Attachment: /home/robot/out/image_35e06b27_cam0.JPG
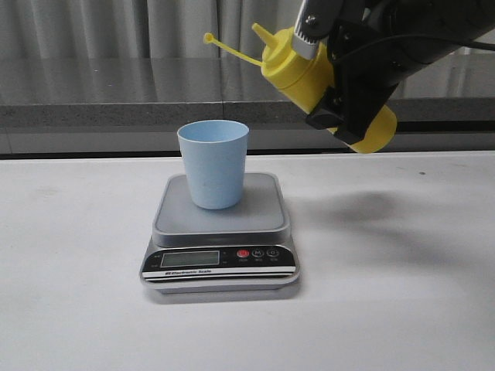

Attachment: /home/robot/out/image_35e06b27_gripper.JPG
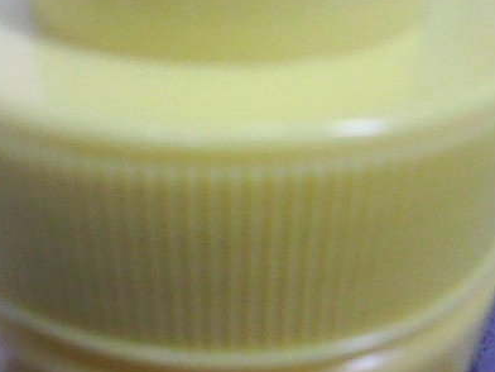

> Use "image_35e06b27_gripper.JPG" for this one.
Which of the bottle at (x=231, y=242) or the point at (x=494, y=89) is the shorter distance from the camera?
bottle at (x=231, y=242)
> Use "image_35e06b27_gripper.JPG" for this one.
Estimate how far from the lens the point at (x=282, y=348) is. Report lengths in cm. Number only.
5.6
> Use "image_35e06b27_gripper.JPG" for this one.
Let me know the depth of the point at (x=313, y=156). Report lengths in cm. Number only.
5.2
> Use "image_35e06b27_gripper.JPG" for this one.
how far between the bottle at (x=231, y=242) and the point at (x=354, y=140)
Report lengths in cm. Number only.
1.7
